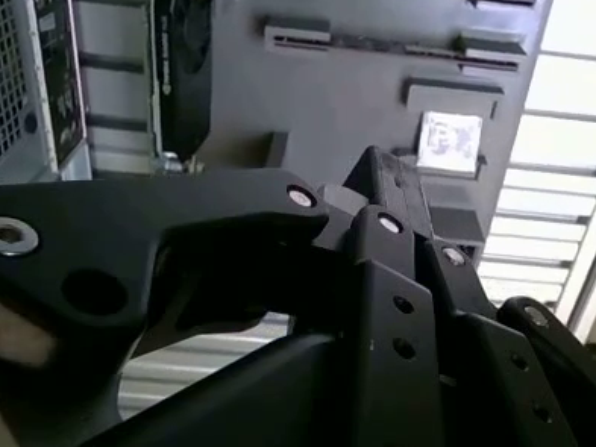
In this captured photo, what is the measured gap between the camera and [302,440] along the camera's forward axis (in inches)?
2.79

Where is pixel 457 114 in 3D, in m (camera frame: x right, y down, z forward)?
(0.097, -0.066, 0.354)

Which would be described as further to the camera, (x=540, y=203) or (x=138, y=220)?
(x=540, y=203)

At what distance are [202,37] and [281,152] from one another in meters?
0.08

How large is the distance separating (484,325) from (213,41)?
28.7cm

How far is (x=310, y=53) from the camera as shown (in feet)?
1.06

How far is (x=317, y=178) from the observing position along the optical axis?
1.284 ft

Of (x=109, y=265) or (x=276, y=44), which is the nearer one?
(x=109, y=265)

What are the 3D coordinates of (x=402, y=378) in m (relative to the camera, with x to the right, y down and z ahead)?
(0.013, 0.020, 0.076)

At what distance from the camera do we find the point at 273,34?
1.046 ft

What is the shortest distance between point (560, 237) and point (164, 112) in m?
0.29

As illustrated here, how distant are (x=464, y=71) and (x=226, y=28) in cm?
13.9

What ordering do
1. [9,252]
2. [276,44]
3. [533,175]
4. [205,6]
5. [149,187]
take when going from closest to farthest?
1. [9,252]
2. [149,187]
3. [205,6]
4. [276,44]
5. [533,175]

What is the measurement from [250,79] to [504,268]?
9.05 inches

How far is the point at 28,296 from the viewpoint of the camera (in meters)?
0.07

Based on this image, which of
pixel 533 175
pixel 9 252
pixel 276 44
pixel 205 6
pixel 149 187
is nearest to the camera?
pixel 9 252

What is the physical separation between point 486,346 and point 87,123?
350mm

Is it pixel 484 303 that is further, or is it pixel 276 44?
pixel 276 44

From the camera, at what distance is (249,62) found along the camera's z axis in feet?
1.15

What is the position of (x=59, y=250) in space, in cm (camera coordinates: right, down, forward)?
(-2.8, 0.3, 7.4)

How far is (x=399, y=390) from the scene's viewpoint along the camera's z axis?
0.242 feet

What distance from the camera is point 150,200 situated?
91 mm

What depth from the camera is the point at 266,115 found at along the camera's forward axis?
1.211 feet
